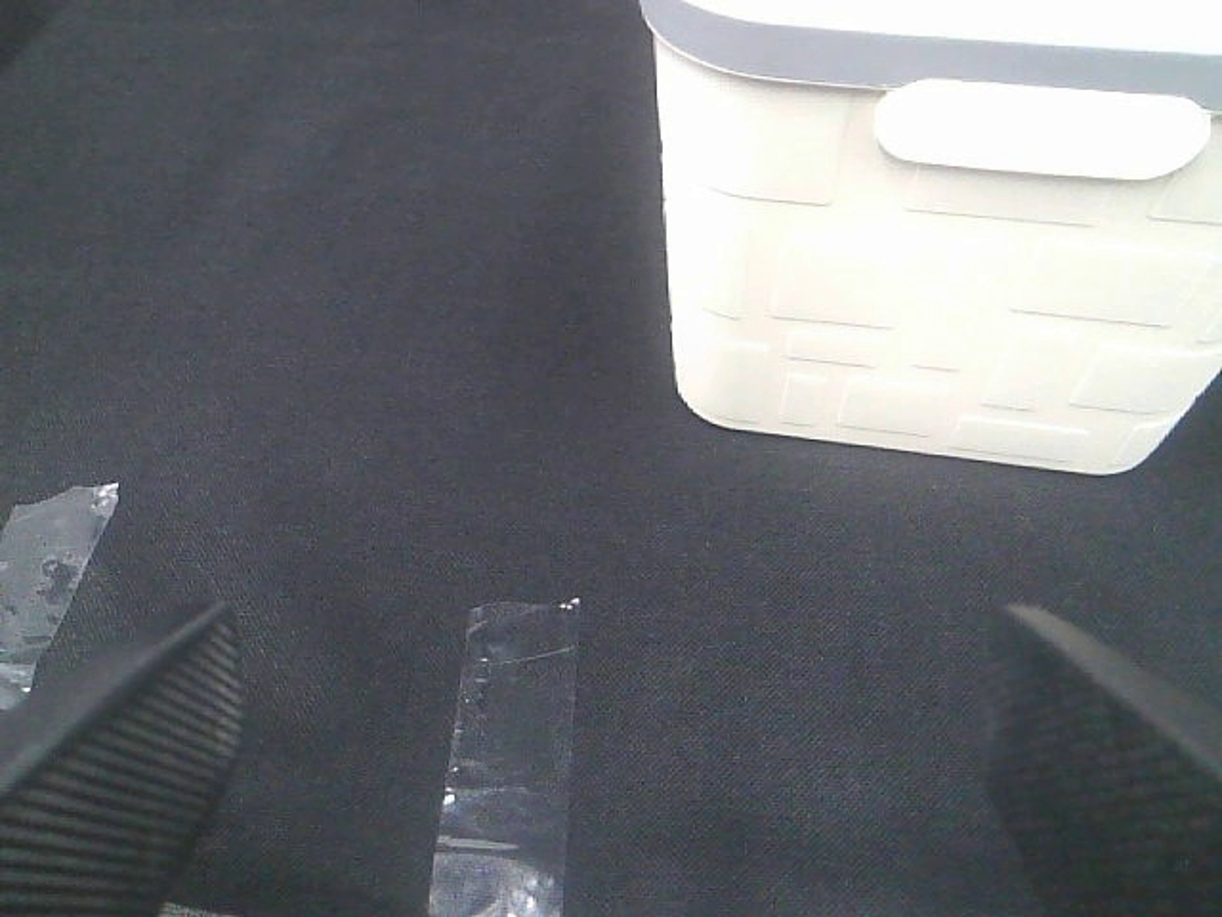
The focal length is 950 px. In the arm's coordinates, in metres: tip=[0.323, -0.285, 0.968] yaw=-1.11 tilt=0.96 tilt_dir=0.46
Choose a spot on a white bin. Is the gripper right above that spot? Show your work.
White bin: at (944, 209)
Where the gripper would land: below the image
Offset right in the image ~ 0.107 m
Offset up in the image ~ 0.182 m
Image right, in the arm's axes = (cos(yaw), sin(yaw)) = (cos(-1.11), sin(-1.11)) = (0.445, -0.896)
Image up, in the arm's axes = (-sin(yaw), cos(yaw)) = (0.896, 0.445)
Move = offset right * image right + offset up * image up = 0.107 * (0.445, -0.896) + 0.182 * (0.896, 0.445) = (0.211, -0.015) m
Target = tip + move = (0.323, -0.285) + (0.211, -0.015) = (0.534, -0.300) m
Length of the move = sqrt(0.211**2 + (-0.015)**2) = 0.212 m
Lined up (within 0.02 m)? 0.212 >= 0.02, so no
